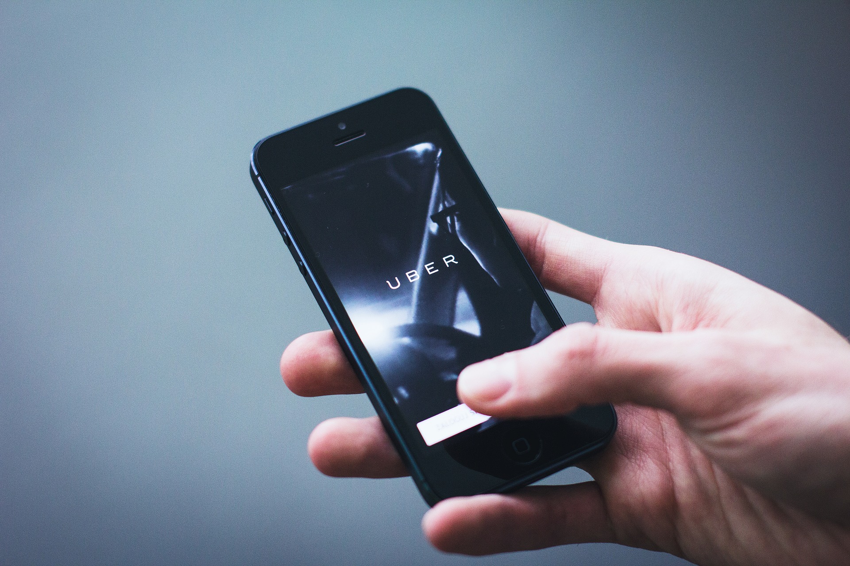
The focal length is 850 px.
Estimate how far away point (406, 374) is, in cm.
22.7
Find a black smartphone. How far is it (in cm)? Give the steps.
Position in the image: (417, 288)
Endpoints: (326, 115), (523, 482)
Size in the image = √((523 − 326)² + (482 − 115)²) = 417 px
Physical size ≈ 11.8 cm
Depth = focal length × physical size ÷ size in the image = 850 × 11.8 ÷ 417 = 24.1 cm
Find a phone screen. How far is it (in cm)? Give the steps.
Position in the image: (418, 275)
Endpoints: (362, 158), (489, 425)
Size in the image = √((489 − 362)² + (425 − 158)²) = 296 px
Physical size ≈ 8.4 cm
Depth = focal length × physical size ÷ size in the image = 850 × 8.4 ÷ 296 = 24.1 cm
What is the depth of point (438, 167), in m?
0.255
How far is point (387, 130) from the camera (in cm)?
25.7
